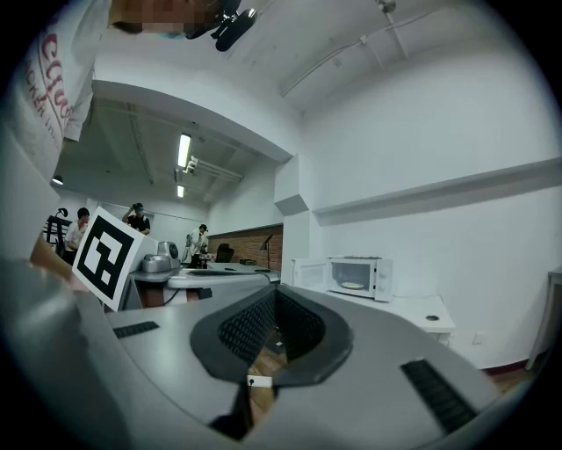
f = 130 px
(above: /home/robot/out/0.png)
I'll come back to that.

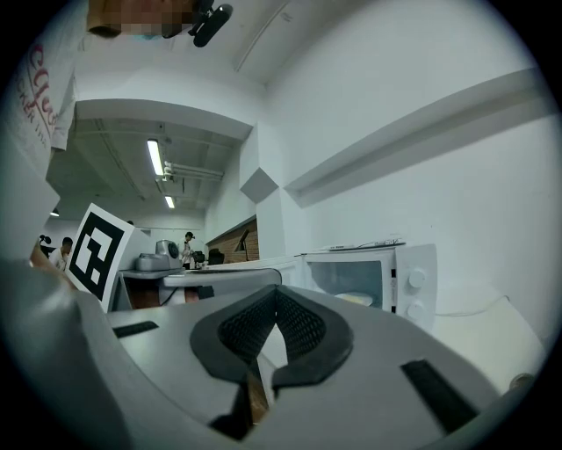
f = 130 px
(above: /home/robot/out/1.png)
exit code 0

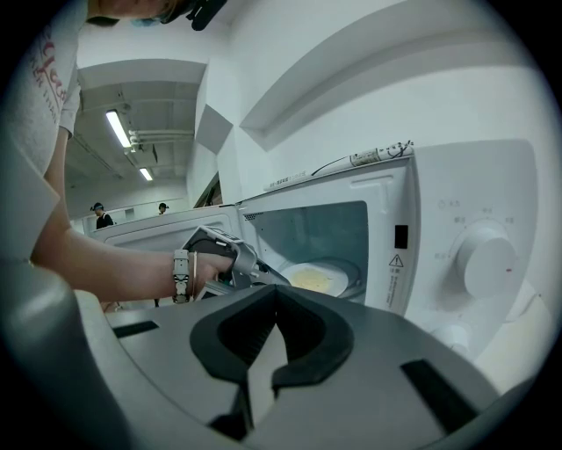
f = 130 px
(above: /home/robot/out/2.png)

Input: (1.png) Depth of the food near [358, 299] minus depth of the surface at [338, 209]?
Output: -37.7 centimetres
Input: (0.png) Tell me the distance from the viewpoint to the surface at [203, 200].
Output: 571.7 centimetres
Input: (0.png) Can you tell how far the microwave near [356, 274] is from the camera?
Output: 91.1 centimetres
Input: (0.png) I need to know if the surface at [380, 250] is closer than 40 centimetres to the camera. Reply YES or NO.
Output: NO
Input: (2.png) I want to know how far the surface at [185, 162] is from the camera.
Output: 383.9 centimetres
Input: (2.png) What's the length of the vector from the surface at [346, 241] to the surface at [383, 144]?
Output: 33.6 centimetres
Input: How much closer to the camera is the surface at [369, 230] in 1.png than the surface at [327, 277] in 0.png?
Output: 26.4 centimetres
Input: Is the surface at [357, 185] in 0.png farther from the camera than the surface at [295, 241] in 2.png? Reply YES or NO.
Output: YES
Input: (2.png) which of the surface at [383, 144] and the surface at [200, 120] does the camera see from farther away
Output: the surface at [200, 120]
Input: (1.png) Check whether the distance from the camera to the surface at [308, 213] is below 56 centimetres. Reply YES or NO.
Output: NO
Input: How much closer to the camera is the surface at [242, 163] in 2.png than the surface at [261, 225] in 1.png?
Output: 52.0 centimetres
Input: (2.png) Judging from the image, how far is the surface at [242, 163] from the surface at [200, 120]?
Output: 45.0 centimetres
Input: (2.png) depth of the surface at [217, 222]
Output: 30.2 centimetres
